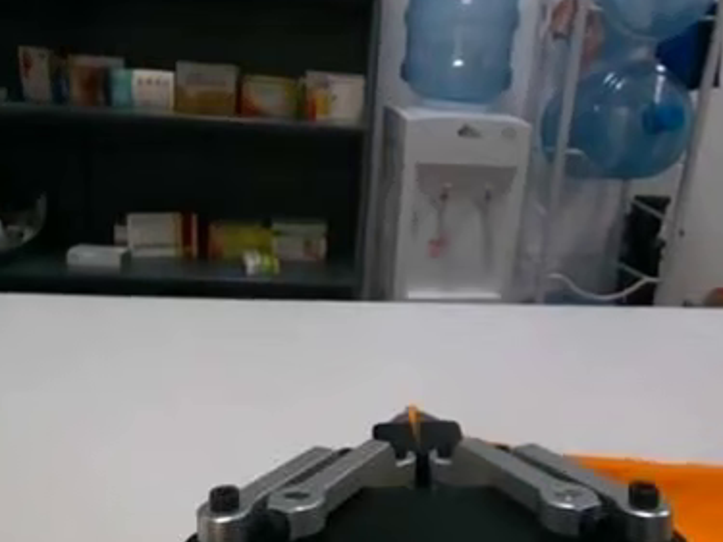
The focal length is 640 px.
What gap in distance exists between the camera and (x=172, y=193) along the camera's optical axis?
5.683ft

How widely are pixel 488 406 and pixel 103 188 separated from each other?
4.986ft

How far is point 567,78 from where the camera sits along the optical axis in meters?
1.449

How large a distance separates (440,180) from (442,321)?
910 mm

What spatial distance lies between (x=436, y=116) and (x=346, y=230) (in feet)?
1.695

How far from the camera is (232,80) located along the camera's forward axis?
157.5cm

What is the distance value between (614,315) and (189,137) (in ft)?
4.415

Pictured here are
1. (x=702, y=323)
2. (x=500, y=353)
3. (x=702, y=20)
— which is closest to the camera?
(x=500, y=353)

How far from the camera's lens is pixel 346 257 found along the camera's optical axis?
1.775 metres

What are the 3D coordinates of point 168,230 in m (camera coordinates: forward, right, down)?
(1.663, -0.500, -0.105)

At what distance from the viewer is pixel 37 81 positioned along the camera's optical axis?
1.586m

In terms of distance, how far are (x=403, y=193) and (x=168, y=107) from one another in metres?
0.636

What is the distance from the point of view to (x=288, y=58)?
5.538 ft

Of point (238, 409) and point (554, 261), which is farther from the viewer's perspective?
point (554, 261)

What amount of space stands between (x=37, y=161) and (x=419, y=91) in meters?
1.002

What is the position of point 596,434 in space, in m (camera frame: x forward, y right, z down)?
(0.411, 0.156, 0.108)

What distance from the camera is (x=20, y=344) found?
49.3 cm

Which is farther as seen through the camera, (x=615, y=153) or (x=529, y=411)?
(x=615, y=153)

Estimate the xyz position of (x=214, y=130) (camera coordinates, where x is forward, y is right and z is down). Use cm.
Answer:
(168.7, -38.6, -37.0)

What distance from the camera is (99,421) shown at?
0.401 meters

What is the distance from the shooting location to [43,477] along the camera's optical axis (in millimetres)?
349

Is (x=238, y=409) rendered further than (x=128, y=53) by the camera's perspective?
No

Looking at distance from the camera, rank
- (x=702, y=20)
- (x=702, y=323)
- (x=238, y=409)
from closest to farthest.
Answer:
(x=238, y=409) → (x=702, y=323) → (x=702, y=20)
